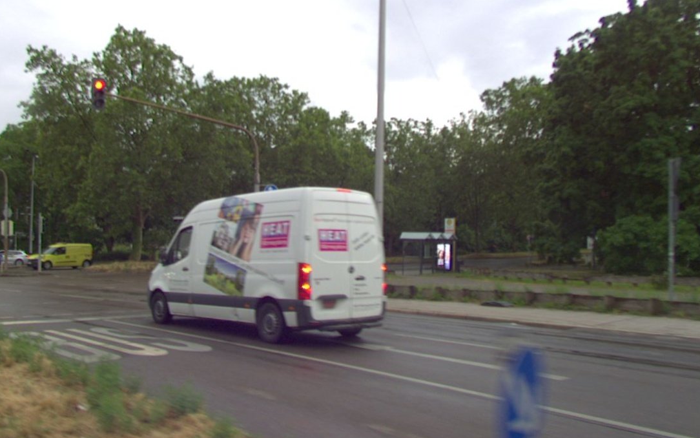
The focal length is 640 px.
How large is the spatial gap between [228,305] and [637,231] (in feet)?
87.5

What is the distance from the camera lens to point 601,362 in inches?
381

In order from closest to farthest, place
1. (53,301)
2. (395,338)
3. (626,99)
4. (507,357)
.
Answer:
(507,357)
(395,338)
(53,301)
(626,99)

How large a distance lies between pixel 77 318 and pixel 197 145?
25627mm

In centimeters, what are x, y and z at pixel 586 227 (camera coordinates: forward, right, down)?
(3723, 1287, 52)

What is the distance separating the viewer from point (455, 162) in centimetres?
7880

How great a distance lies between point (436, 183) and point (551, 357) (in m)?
60.4

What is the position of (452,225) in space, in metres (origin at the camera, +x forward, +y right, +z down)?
(49.30, 7.49, 0.53)

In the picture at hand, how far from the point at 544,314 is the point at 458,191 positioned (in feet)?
188

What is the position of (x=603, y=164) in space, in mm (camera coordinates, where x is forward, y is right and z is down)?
(35169, 13000, -2712)

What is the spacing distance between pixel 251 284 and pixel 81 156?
103 ft

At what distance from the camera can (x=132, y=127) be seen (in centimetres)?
3547

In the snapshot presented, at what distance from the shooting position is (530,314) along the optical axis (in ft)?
52.4

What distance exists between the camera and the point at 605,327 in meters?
13.4

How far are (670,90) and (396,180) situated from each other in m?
38.1

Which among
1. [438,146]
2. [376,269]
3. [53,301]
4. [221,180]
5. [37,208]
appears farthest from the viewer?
[438,146]

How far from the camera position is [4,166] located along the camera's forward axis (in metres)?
57.6

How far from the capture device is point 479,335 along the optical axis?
13087mm

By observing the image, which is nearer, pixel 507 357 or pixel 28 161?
pixel 507 357

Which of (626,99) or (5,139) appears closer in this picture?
(626,99)

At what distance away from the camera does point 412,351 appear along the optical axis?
10524 mm

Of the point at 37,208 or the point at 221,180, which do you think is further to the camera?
the point at 37,208

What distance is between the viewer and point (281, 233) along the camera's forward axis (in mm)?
10599
